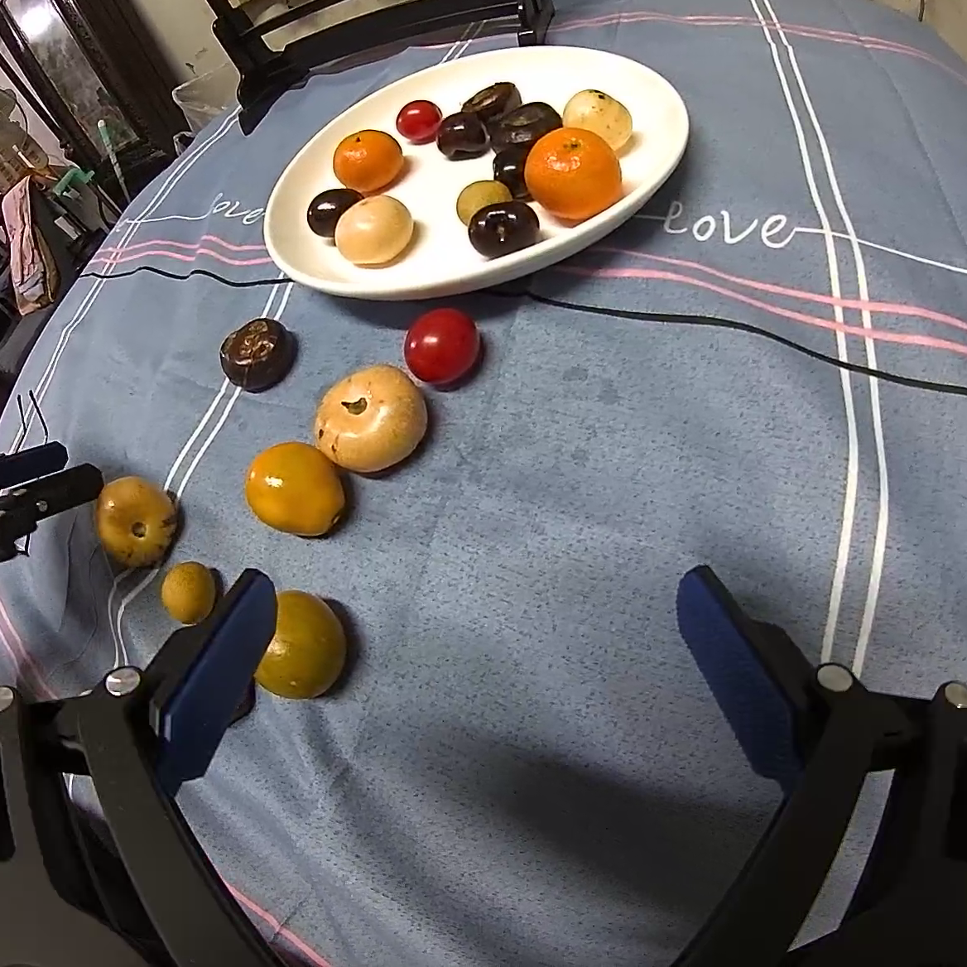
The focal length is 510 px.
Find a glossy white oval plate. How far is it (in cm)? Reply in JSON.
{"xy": [452, 255], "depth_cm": 24.7}
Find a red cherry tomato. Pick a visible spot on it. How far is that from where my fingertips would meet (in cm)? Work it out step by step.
Where the fingertips would meet: at (485, 571), depth: about 12.9 cm
Red cherry tomato: at (443, 344), depth: about 20.2 cm
Ahead = object depth - fingertip depth = 20.2 - 12.9 = 7.3 cm
Right of the fingertips: about -1.6 cm
Down from the fingertips: about -7.1 cm
Total distance = sqrt(ahead^2 + right^2 + down^2) = sqrt(7.3^2 + (-1.6)^2 + (-7.1)^2) = 10.3 cm
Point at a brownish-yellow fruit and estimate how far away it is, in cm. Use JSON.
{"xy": [135, 512], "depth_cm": 20.7}
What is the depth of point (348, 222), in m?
0.244
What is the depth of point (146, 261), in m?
0.380
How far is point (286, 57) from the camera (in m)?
0.458
